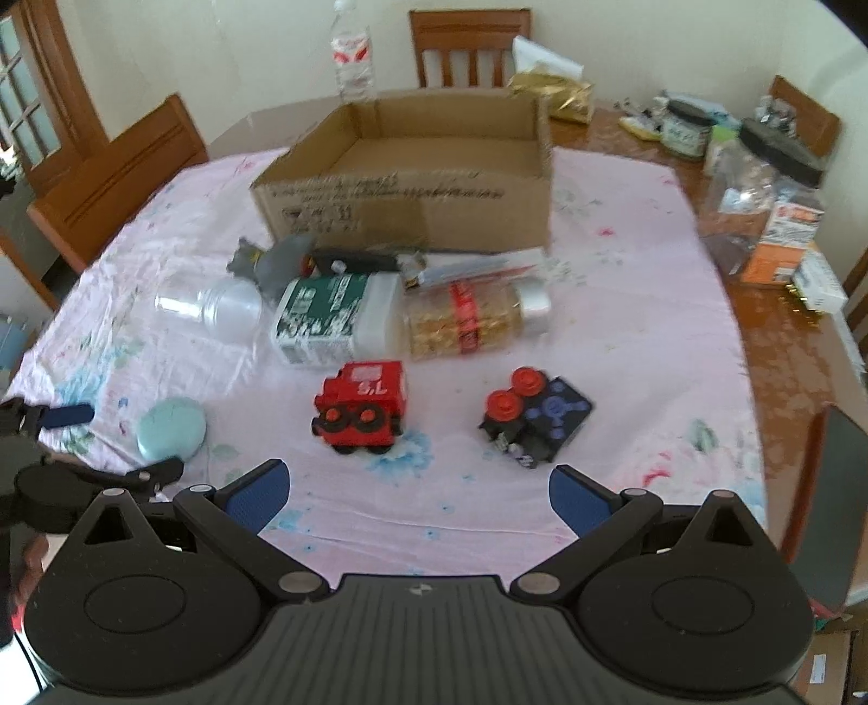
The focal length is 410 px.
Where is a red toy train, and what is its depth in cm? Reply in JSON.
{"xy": [361, 407], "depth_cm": 22.4}
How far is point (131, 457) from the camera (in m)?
0.246
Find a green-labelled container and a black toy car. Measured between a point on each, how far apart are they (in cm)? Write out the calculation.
Green-labelled container: at (337, 318), depth ≈ 24.6 cm
Black toy car: at (535, 418), depth ≈ 20.8 cm
Offset in the image plane ≈ 12.7 cm
Depth offset = 24.6 − 20.8 = 3.8 cm
Straight-line distance = √(offset in the image plane² + depth offset²) = √(12.7² + 3.8²) = 13.3 cm
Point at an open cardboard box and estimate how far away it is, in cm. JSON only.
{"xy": [413, 185], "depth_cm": 27.7}
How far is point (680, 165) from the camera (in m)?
0.416
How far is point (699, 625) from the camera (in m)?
0.038
